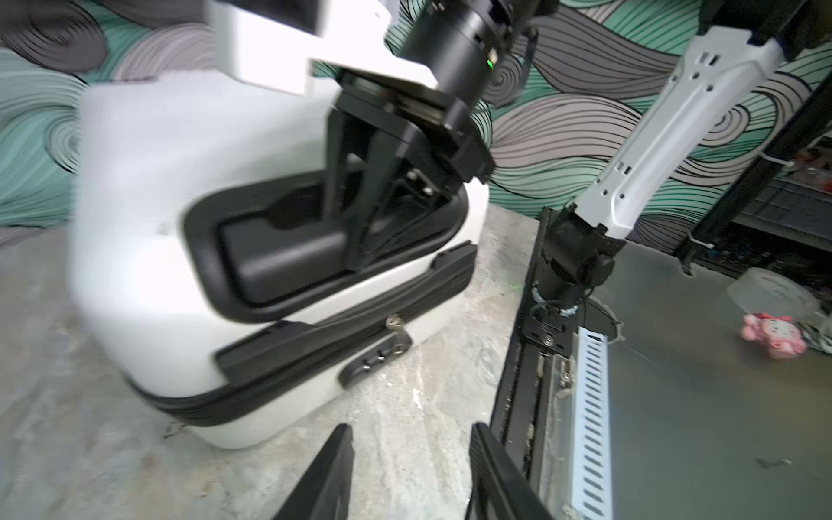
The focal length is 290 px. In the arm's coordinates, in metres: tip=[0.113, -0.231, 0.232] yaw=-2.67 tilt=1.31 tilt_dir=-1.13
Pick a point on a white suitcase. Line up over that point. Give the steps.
White suitcase: at (148, 189)
Spot straight below the gripper: below the picture
Gap right in the picture ≈ -0.160 m
Gap up in the picture ≈ 0.121 m
Picture right, in the arm's axes = (cos(yaw), sin(yaw)) = (cos(-2.67), sin(-2.67)) = (-0.891, -0.454)
Picture up, in the arm's axes = (-sin(yaw), cos(yaw)) = (0.454, -0.891)
Move = gap right * picture right + gap up * picture up = -0.160 * (-0.891, -0.454) + 0.121 * (0.454, -0.891) = (0.197, -0.035) m
Goal = tip + move = (0.113, -0.231) + (0.197, -0.035) = (0.310, -0.266) m
Distance to move = sqrt(0.197^2 + (-0.035)^2) = 0.200 m
Already lined up (within 0.02 m)? 0.200 >= 0.02, so no
